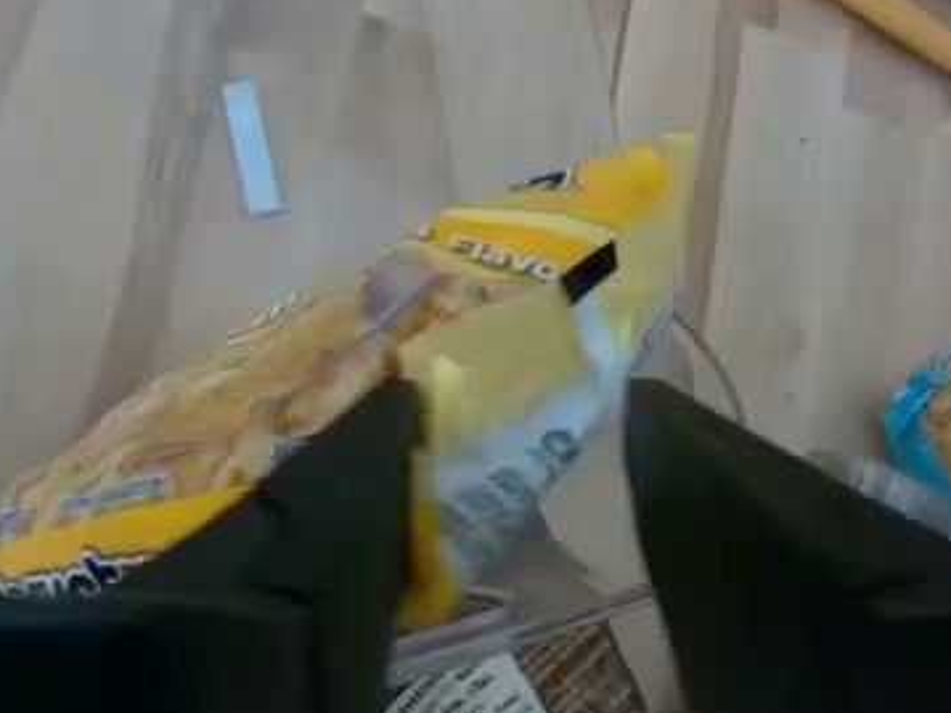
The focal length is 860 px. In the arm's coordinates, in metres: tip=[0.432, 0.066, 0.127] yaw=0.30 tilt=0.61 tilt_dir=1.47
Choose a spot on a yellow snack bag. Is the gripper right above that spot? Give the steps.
Yellow snack bag: pixel (287, 377)
Where the gripper would land: (526, 412)
Error right in the image ~ -0.029 m
Error up in the image ~ 0.006 m
Image right, in the arm's axes = (cos(yaw), sin(yaw)) = (cos(0.30), sin(0.30)) = (0.955, 0.296)
Image up, in the arm's axes = (-sin(yaw), cos(yaw)) = (-0.296, 0.955)
Move = error right * image right + error up * image up = -0.029 * (0.955, 0.296) + 0.006 * (-0.296, 0.955) = (-0.029, -0.003) m
New position = tip + move = (0.432, 0.066) + (-0.029, -0.003) = (0.403, 0.063) m
Length of the move = sqrt((-0.029)**2 + (-0.003)**2) = 0.029 m
Lined up (within 0.02 m)? 0.029 >= 0.02, so no
